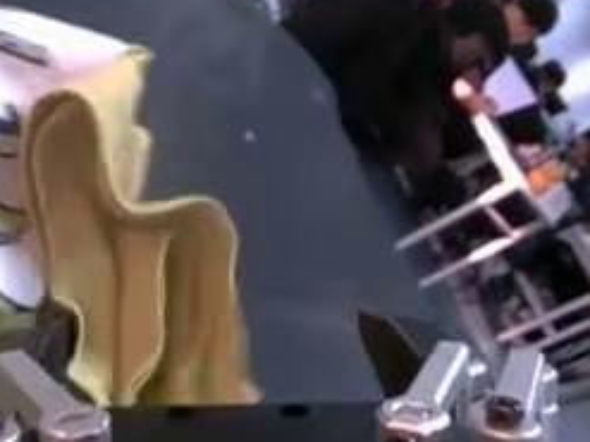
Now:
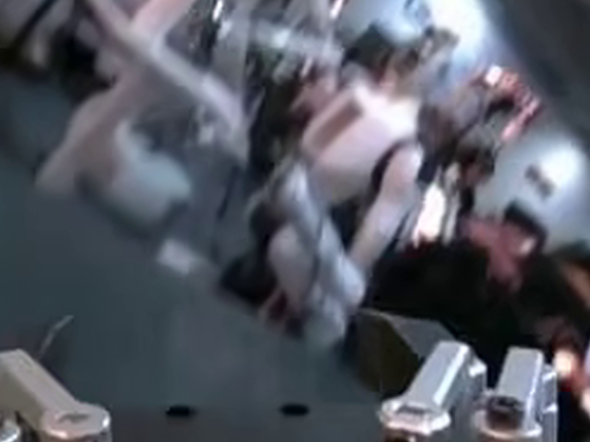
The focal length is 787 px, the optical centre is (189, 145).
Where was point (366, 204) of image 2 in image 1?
out of view
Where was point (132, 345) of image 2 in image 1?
out of view
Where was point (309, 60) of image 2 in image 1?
out of view
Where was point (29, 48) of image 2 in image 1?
out of view
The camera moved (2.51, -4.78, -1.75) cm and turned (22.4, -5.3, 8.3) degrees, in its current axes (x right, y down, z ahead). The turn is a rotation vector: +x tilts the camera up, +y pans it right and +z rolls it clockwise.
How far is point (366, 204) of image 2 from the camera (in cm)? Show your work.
In image 1: out of view, so can't triangulate
Estimated depth ≈ 208.6 cm
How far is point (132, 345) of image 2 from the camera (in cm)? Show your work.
In image 1: out of view, so can't triangulate
Estimated depth ≈ 51.2 cm
